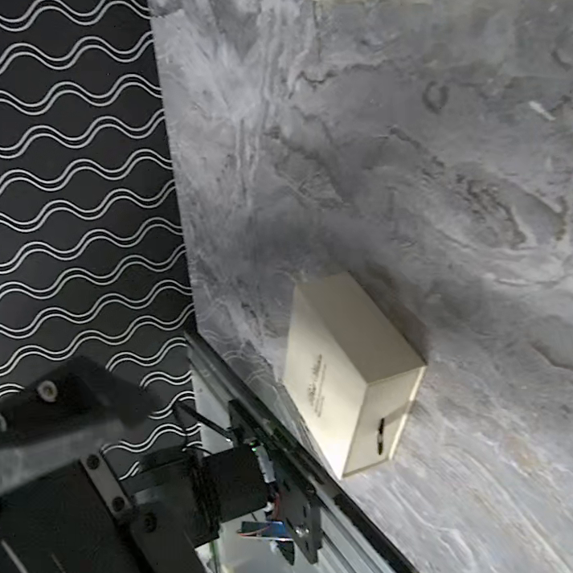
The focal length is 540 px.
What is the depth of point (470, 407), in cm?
24.8
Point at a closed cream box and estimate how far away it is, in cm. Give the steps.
Location: (351, 375)
Opposite edges: (306, 278), (394, 454)
Apparent size = √((394 − 306)² + (454 − 278)²) = 197 px
Real size ≈ 10.8 cm
Distance from the camera = focal length × real size / apparent size = 540 × 10.8 / 197 = 29.6 cm
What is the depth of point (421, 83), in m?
0.229
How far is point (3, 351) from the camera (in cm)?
71.0
